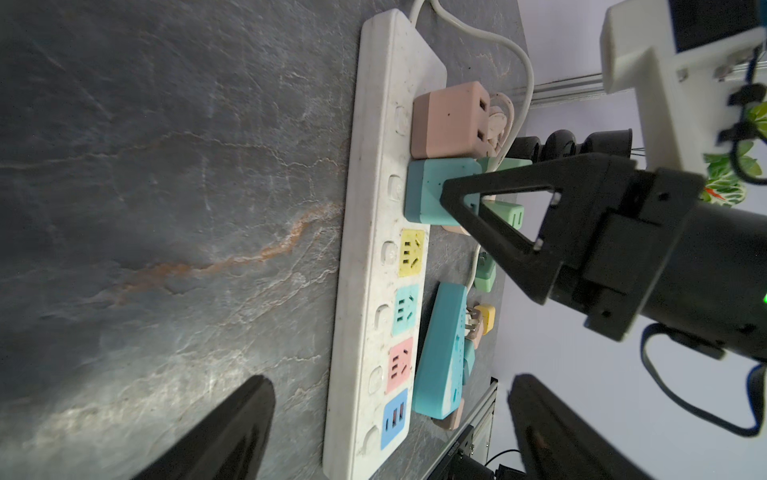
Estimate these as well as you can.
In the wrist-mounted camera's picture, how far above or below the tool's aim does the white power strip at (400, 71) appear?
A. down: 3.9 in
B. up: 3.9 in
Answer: B
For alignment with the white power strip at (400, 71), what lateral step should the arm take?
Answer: right: 0.4 in
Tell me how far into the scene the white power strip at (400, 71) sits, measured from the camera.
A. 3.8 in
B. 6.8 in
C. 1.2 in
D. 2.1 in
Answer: B
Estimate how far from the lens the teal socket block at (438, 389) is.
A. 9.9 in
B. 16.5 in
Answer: A
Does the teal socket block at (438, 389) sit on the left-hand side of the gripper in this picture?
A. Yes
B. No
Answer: B
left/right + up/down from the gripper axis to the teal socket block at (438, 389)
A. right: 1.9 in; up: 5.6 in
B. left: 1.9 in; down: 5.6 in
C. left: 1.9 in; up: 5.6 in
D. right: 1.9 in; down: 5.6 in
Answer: D
